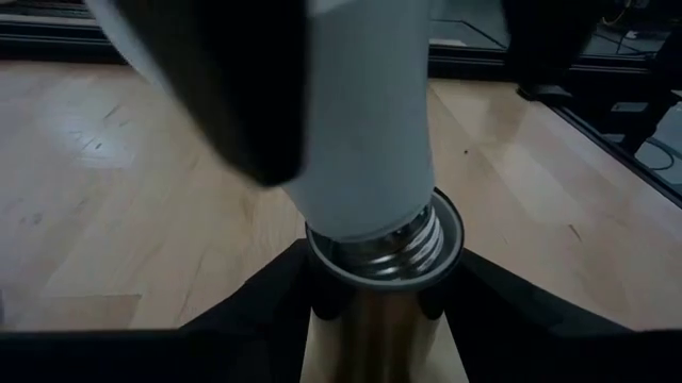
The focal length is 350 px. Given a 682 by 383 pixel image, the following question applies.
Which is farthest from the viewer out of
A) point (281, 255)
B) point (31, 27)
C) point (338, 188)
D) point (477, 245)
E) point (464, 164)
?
point (31, 27)

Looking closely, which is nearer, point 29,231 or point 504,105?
point 29,231

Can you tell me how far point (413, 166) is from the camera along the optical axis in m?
0.072

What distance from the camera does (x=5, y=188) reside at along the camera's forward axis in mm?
196

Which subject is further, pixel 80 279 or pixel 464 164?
pixel 464 164

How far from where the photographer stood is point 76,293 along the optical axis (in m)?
0.150

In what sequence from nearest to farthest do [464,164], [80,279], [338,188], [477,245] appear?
1. [338,188]
2. [80,279]
3. [477,245]
4. [464,164]

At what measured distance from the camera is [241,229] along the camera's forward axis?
0.617 ft

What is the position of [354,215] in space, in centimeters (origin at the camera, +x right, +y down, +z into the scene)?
(0.2, 0.5, 7.5)

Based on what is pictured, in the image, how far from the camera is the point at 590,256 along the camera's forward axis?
0.197m

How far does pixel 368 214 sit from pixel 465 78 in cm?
38.8

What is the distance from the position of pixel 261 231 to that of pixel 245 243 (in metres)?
0.012

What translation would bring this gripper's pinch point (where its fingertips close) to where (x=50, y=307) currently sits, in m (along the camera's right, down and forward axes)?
(-0.133, 0.029, 0.034)

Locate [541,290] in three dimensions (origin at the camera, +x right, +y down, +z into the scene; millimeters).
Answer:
(40, 20, 70)

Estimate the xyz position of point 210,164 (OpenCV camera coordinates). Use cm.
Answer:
(-9.0, -2.0, 23.2)

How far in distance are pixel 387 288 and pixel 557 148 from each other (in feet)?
0.933

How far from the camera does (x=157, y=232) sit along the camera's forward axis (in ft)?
0.595

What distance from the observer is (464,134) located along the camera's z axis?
0.300 m

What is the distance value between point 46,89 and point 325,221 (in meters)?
0.340

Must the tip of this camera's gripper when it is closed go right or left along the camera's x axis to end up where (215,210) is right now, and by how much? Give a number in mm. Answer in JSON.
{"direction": "left", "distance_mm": 84}

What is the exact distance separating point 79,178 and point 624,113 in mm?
598

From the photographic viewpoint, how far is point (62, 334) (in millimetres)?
36

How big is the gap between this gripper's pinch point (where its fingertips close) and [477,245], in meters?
0.110

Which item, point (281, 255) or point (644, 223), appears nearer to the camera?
point (281, 255)

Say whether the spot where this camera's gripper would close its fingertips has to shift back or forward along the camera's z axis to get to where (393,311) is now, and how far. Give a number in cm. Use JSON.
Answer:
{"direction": "back", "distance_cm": 2.3}

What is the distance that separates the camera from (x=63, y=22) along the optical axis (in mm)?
361

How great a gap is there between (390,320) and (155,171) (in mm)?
193
